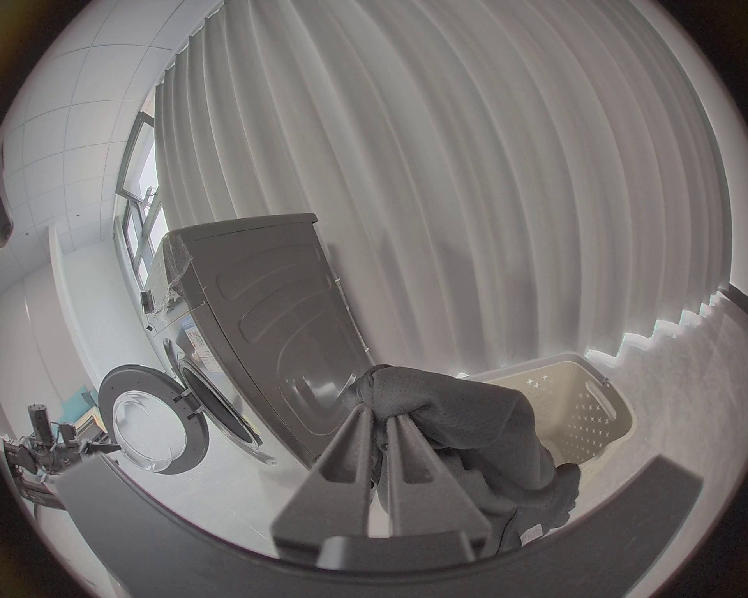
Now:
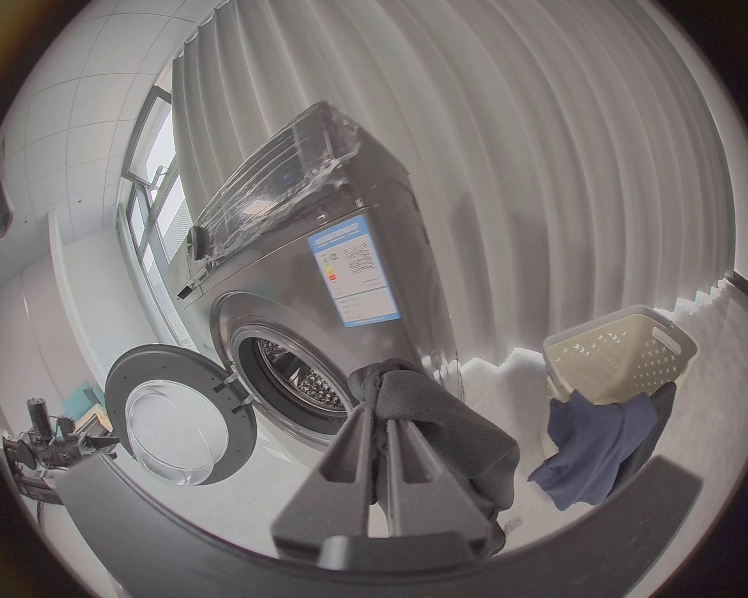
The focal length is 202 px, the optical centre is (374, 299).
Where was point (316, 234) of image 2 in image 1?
[182, 320]
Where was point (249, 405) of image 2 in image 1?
[201, 414]
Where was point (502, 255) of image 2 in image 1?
[431, 286]
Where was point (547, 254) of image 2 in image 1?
[476, 286]
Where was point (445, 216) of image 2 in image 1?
[373, 249]
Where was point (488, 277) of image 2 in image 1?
[413, 309]
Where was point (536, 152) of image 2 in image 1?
[458, 179]
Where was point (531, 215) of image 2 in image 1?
[458, 245]
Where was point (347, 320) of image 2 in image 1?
[210, 370]
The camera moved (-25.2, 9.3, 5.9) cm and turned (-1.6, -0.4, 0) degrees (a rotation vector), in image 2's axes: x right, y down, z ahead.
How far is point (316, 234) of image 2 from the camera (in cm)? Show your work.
Match in image 1: (182, 320)
Lens distortion: too large to triangulate
Depth by eye ≈ 19.5 cm
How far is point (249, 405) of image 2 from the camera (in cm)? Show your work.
Match in image 1: (201, 414)
Lens distortion: too large to triangulate
Depth by eye ≈ 45.7 cm
